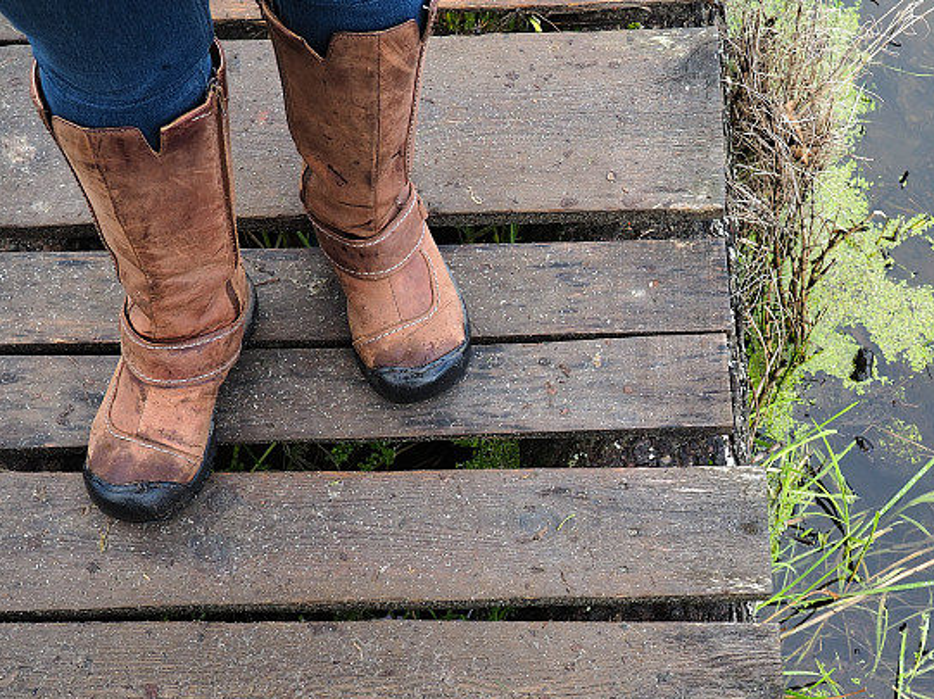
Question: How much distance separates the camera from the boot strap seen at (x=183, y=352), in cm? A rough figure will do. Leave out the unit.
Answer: 99

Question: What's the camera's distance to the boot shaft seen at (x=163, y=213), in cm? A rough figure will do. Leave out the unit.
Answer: 88

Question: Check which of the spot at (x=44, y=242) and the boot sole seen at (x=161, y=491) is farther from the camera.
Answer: spot at (x=44, y=242)

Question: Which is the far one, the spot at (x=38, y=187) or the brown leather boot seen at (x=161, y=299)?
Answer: spot at (x=38, y=187)

